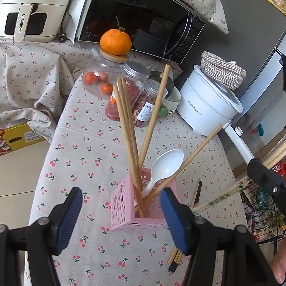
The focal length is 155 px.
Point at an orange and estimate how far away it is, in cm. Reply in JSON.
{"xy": [114, 40], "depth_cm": 30.5}
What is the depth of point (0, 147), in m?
0.48
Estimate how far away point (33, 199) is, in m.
0.49
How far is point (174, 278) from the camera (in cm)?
20.9
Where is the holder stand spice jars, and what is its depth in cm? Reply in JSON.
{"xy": [142, 95], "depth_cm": 33.9}
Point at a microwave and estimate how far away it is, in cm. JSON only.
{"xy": [140, 26], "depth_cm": 37.6}
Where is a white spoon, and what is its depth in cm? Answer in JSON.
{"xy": [165, 164], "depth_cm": 20.3}
